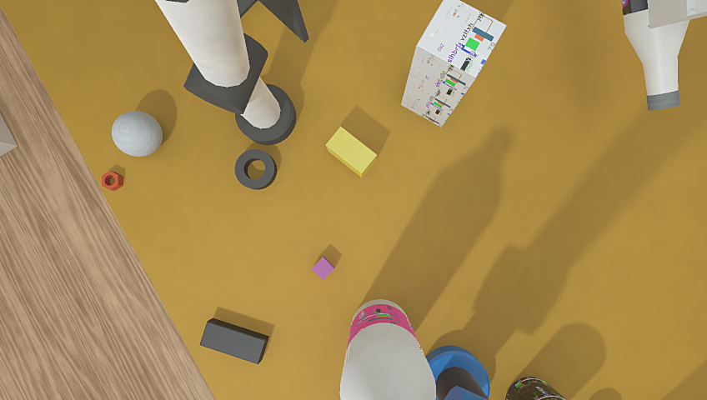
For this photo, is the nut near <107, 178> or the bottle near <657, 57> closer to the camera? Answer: The bottle sits closer.
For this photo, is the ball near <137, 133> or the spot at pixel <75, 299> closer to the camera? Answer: The ball near <137, 133> sits closer.
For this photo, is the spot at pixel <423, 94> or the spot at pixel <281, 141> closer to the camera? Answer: The spot at pixel <423, 94> sits closer.
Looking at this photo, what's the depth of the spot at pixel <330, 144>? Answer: I'd say 22.8 inches.
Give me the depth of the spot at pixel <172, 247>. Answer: Roughly 24.6 inches.
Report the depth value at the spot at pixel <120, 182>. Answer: Close to 24.8 inches.
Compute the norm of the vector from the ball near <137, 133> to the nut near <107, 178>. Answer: That's roughly 4.3 inches.
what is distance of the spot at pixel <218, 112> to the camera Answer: The depth is 25.2 inches.
